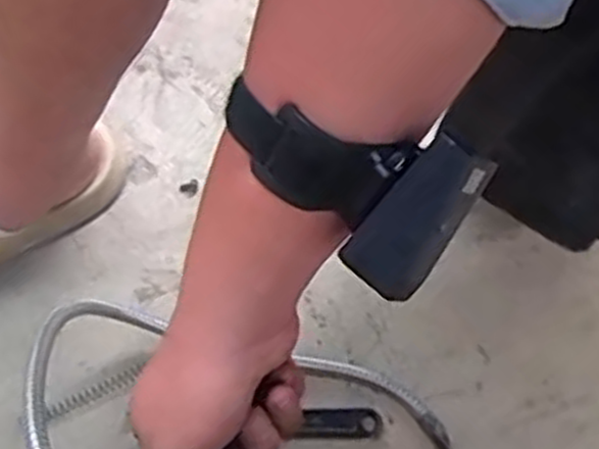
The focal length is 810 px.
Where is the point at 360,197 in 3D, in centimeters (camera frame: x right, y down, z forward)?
(2.5, -1.1, 33.9)

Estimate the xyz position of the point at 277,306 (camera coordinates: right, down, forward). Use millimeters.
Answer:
(-11, 38, 378)

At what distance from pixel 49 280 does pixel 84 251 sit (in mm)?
38

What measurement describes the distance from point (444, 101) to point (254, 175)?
3.35 inches

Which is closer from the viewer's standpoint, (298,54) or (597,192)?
(298,54)

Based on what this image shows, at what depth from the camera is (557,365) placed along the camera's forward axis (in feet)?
2.221

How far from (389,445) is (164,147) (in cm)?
32.3

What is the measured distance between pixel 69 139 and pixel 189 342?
26.2 centimetres

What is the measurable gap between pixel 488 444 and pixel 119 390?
0.293 meters

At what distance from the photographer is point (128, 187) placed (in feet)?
2.339

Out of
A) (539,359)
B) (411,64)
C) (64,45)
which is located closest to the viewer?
(411,64)

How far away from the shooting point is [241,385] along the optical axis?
15.08 inches

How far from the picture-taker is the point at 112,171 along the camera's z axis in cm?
69.6

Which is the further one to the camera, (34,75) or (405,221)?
(34,75)

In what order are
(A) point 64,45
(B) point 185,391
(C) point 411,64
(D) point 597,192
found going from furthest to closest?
(D) point 597,192 → (A) point 64,45 → (B) point 185,391 → (C) point 411,64

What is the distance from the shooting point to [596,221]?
2.052ft

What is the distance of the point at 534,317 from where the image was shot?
0.696 m

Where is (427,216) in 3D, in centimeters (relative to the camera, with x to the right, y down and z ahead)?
(5.1, -0.3, 32.8)

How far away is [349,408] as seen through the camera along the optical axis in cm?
65.4

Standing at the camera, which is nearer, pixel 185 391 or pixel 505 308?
pixel 185 391

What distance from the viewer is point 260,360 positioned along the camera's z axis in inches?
15.23

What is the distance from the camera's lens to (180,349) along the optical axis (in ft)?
1.219
